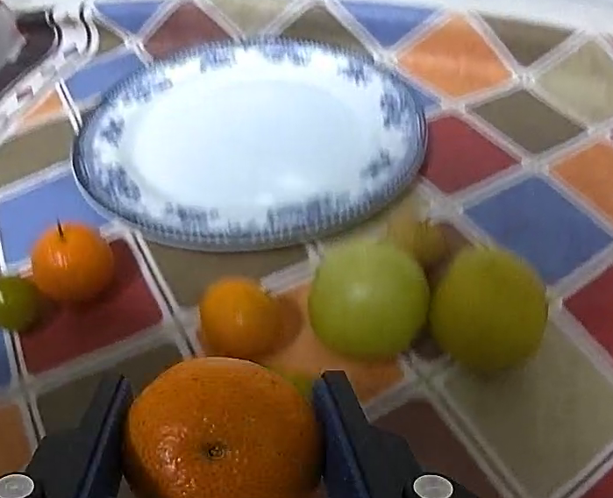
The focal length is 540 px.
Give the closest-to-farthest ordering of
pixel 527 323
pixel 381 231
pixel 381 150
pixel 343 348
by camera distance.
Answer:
pixel 527 323 → pixel 343 348 → pixel 381 231 → pixel 381 150

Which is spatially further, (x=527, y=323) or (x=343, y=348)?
(x=343, y=348)

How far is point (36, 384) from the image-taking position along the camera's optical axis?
214 millimetres

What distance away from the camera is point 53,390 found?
0.212 m

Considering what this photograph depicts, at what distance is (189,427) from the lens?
0.094 meters

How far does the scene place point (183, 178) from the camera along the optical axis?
12.03 inches

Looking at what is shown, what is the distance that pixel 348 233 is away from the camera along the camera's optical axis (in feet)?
0.902

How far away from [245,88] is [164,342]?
0.211 metres

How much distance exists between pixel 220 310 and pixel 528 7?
0.343 meters

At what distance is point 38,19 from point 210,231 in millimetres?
341

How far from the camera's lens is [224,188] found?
299 mm

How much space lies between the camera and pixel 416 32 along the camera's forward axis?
385 millimetres

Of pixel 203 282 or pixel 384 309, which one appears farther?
pixel 203 282

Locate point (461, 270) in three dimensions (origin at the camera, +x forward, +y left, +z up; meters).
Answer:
(0.205, -0.061, -0.008)

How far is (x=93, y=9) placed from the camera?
0.421 m

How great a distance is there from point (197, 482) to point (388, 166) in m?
0.232

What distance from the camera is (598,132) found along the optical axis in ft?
1.109

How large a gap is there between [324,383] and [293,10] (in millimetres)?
357

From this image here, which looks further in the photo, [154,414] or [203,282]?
[203,282]

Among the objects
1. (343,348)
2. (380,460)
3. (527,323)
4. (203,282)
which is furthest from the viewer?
(203,282)

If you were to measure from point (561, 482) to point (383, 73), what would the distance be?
283 millimetres

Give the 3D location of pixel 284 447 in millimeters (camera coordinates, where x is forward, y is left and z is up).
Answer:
(97, 3, -37)

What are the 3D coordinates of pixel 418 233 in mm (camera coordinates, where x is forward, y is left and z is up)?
(247, -52, 7)
